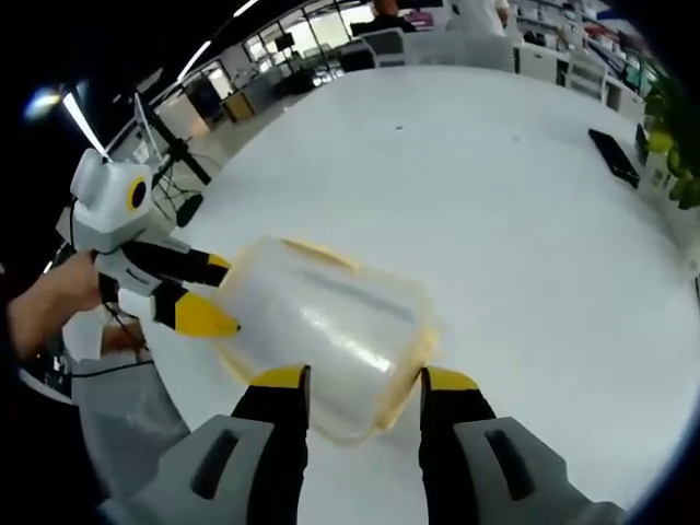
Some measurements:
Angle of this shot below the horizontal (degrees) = 53
